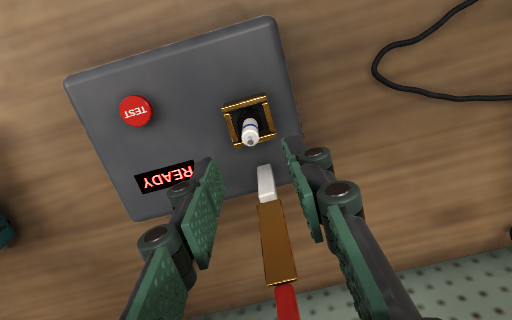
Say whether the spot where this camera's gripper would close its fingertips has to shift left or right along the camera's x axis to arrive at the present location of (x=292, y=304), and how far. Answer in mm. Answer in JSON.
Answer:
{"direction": "right", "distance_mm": 22}

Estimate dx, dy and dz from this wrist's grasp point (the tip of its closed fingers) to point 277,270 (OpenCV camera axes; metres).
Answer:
(0.015, 0.058, 0.016)

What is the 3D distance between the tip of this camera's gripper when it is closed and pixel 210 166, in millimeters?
25

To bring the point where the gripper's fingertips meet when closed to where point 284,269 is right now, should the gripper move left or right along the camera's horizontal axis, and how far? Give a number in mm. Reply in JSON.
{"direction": "right", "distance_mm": 19}

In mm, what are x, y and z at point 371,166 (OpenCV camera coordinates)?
(140, 8, 362)

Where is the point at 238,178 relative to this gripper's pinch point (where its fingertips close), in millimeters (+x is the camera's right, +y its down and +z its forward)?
(-16, 8, 129)

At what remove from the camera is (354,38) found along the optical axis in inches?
12.14

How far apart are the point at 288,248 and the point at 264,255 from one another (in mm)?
16

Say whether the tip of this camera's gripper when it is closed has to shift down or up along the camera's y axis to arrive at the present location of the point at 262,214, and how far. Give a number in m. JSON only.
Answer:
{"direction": "down", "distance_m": 0.030}

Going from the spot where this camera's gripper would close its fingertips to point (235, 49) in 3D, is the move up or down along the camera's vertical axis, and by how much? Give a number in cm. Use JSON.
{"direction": "up", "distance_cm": 10.4}

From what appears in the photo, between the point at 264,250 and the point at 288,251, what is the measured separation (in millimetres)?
16

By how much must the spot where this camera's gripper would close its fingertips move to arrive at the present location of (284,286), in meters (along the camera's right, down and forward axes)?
(0.019, 0.064, 0.007)

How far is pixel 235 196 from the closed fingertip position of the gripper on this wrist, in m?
0.142

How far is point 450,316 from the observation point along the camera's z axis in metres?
0.345

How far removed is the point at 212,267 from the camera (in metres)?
0.415

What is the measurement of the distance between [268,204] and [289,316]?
0.086m

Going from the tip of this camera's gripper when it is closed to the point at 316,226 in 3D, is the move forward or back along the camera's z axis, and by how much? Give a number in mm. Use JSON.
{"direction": "back", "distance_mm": 49}

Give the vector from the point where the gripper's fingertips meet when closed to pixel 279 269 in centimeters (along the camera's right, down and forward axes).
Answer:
(1.6, 5.7, 1.6)

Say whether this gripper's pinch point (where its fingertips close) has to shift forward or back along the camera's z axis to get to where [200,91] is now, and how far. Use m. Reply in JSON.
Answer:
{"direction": "forward", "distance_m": 0.096}

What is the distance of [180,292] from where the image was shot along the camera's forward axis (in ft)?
0.365
